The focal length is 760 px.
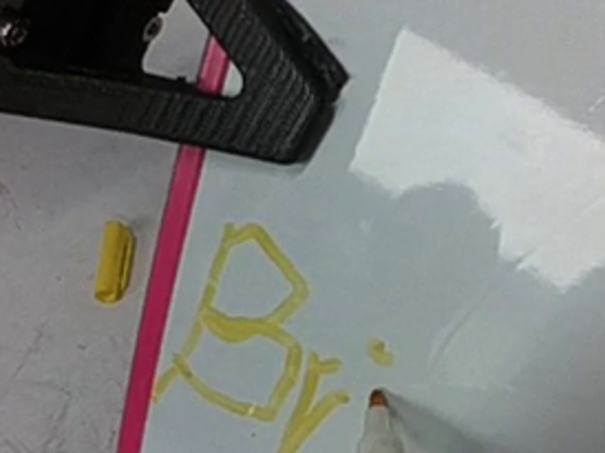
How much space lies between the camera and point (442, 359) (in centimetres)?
13.1

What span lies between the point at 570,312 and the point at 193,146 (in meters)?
0.079

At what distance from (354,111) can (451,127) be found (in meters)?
0.018

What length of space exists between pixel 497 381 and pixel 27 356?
26.1 cm

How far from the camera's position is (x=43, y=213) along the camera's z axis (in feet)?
1.291

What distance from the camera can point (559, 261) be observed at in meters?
0.119

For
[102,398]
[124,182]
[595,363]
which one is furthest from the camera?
[124,182]

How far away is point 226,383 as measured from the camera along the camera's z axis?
154mm

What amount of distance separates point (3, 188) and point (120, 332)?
133mm

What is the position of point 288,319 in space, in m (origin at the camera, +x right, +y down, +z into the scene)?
(-0.003, 0.018, 0.145)

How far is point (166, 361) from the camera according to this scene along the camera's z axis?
16.1cm

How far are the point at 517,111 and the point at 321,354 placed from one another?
2.29 inches

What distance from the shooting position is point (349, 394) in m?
0.141

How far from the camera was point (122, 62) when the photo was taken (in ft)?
0.570

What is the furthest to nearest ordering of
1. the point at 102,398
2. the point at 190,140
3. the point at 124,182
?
the point at 124,182 → the point at 102,398 → the point at 190,140

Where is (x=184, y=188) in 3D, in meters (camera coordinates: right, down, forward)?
(-0.024, -0.008, 0.153)

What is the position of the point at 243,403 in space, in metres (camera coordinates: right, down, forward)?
(-0.012, 0.036, 0.153)

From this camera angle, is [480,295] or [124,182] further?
[124,182]

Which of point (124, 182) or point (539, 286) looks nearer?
point (539, 286)

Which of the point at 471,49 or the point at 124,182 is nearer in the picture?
the point at 471,49

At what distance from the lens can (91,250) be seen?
0.372 metres

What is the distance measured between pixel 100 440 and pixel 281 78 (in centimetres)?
21.7

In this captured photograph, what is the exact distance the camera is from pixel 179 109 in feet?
0.455
